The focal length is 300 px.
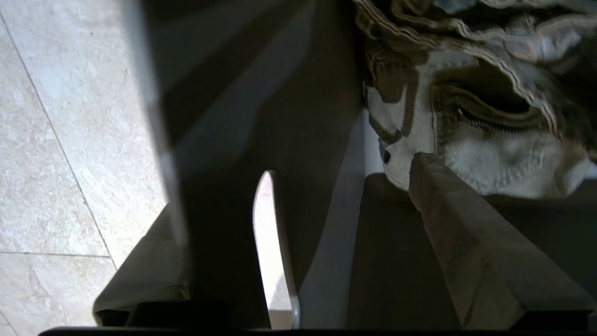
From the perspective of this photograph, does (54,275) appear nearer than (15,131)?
No

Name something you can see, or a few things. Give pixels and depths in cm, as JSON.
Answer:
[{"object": "pale tiled floor", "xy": [56, 154], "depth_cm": 45.0}]

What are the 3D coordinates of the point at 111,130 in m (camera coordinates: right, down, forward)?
(-0.254, -0.057, 0.417)

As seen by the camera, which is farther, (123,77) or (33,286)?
(33,286)

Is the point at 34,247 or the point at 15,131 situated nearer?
the point at 15,131

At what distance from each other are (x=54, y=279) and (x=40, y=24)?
1.522ft

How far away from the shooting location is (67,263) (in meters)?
0.551

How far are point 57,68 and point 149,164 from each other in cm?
16.5

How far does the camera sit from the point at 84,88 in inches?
15.62

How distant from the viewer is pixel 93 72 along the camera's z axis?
385 millimetres

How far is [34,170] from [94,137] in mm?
138

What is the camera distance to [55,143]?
44.1 centimetres

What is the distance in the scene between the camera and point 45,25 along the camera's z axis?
369 millimetres

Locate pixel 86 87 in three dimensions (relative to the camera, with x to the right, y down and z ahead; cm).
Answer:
(-27.4, -11.2, 39.5)

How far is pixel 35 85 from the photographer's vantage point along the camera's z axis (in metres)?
0.406

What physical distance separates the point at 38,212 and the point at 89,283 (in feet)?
0.525

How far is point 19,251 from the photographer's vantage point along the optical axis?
1.841 feet

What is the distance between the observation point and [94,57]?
376 millimetres
